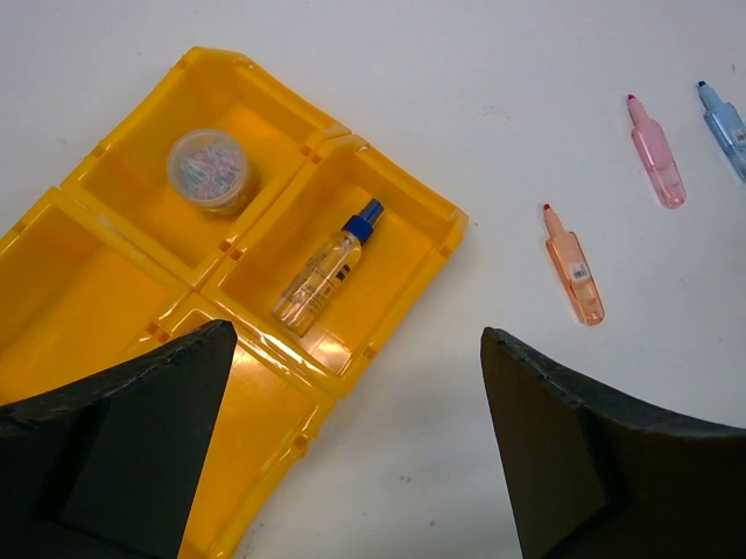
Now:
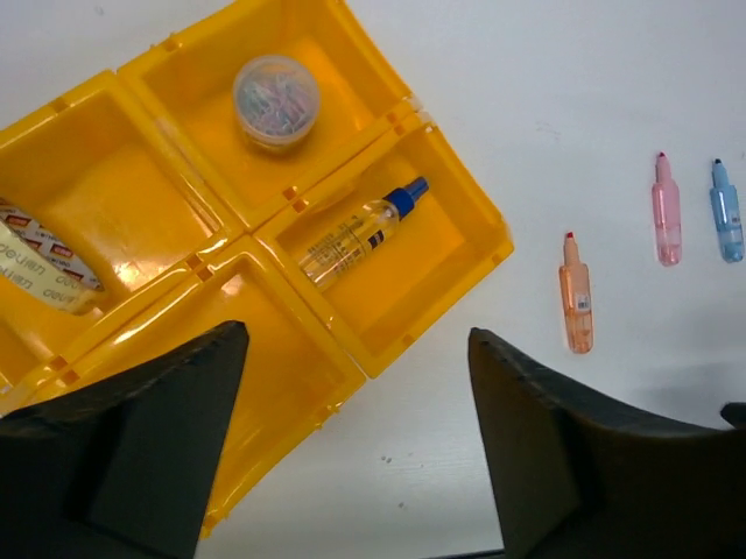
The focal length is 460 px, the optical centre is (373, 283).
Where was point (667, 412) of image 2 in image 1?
[723, 366]
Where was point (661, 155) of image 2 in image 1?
[630, 97]
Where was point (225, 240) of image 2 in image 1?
[176, 303]
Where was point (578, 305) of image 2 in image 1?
[574, 275]
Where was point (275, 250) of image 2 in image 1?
[223, 301]
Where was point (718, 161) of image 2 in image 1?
[702, 83]
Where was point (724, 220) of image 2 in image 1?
[729, 141]
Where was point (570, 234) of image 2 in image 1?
[547, 206]
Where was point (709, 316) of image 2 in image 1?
[745, 248]
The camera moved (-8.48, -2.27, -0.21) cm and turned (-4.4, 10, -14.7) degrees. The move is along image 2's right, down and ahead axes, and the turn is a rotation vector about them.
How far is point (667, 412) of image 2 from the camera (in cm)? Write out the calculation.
Same point in image 1: (723, 366)
Lens distortion: small
With the camera's turn undone = (723, 366) rotated by (4.4, -10, 14.7) degrees = (583, 390)
Disparity in x = 583 - 667 = -84 px
Pixels from centre = 583 - 373 = 210 px
Depth = (focal length * move right - pixels from centre * move ahead) / disparity = (460 * (-8.48) - 210 * (-0.21)) / (-84) = (-3900.8 - (-44.1)) / (-84) = -3856.7 / (-84) = 45.9 cm
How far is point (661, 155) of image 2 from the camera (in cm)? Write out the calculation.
Same point in image 1: (630, 97)
Lens distortion: small
With the camera's turn undone = (630, 97) rotated by (4.4, -10, 14.7) degrees = (579, 131)
Disparity in x = 579 - 661 = -82 px
Pixels from centre = 579 - 373 = 206 px
Depth = (focal length * move right - pixels from centre * move ahead) / disparity = (460 * (-8.48) - 206 * (-0.21)) / (-82) = (-3900.8 - (-43.26)) / (-82) = -3857.54 / (-82) = 47.0 cm
